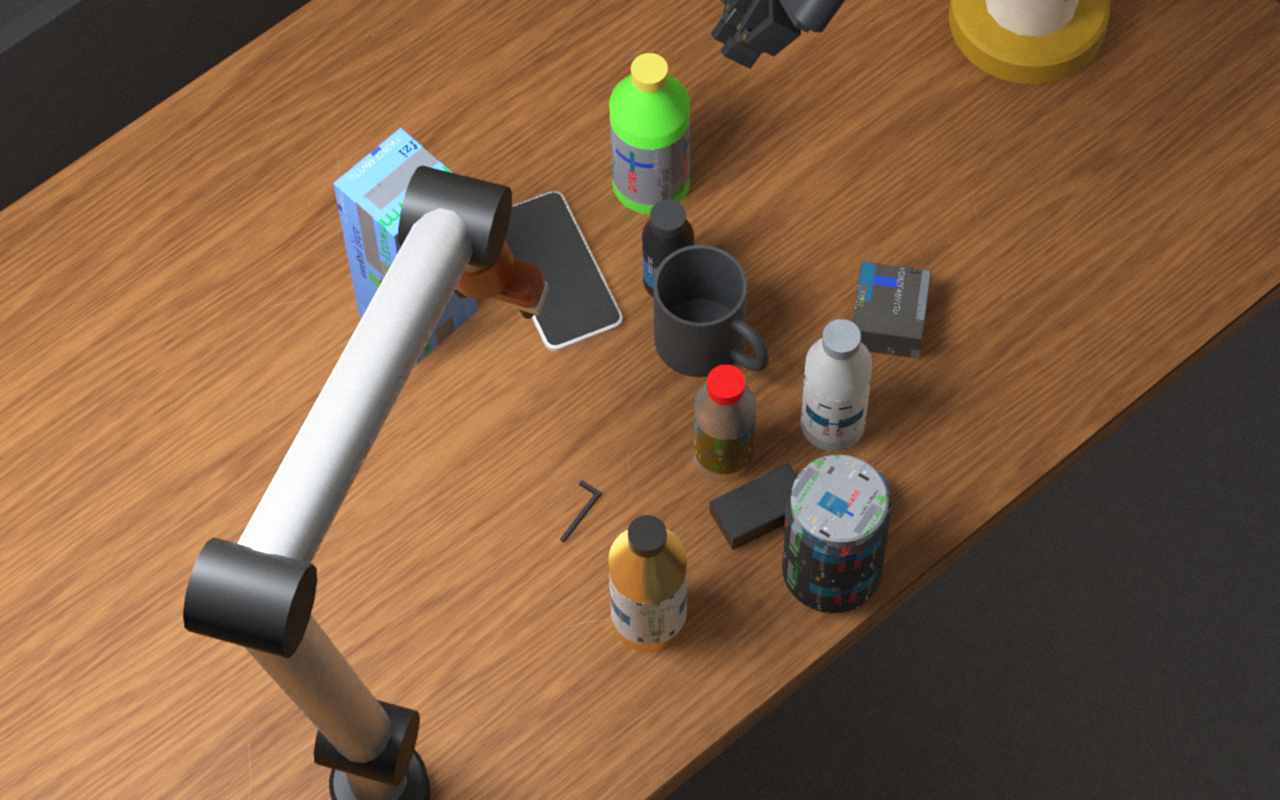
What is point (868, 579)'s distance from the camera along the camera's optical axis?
234.6 cm

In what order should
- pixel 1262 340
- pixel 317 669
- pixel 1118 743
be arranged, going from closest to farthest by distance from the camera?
pixel 317 669 → pixel 1118 743 → pixel 1262 340

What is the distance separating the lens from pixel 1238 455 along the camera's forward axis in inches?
136.27

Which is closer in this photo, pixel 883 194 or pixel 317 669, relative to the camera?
pixel 317 669

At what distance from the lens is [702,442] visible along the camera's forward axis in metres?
2.399

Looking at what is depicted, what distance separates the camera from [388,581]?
2407mm

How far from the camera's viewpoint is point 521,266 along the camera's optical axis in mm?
2176

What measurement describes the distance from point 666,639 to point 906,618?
104.9 cm

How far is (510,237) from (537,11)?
0.799 feet

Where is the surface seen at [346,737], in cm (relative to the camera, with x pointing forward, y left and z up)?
(209.2, 20.8, -23.9)

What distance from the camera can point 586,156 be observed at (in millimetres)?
2596

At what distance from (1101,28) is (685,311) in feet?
1.502

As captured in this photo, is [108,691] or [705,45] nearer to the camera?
[108,691]

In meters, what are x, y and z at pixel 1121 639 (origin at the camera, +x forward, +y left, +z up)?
(3.354, -0.546, -0.272)

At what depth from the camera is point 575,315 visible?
251.2 cm

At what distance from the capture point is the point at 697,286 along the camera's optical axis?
2.504 meters

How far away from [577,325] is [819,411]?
0.773ft

